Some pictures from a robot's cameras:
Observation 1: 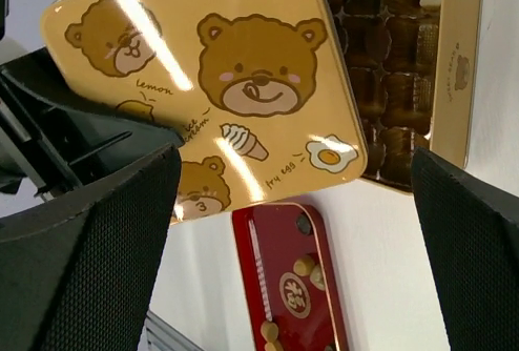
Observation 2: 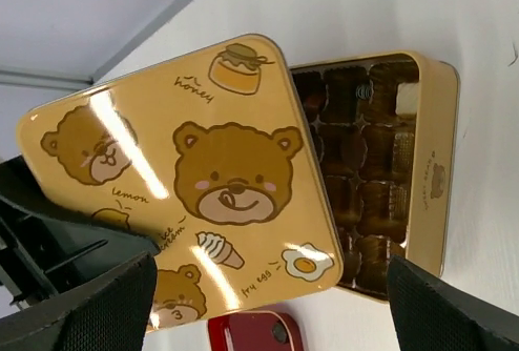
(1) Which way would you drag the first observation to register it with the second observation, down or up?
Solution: down
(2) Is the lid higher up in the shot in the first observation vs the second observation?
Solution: yes
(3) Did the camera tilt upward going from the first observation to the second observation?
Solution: yes
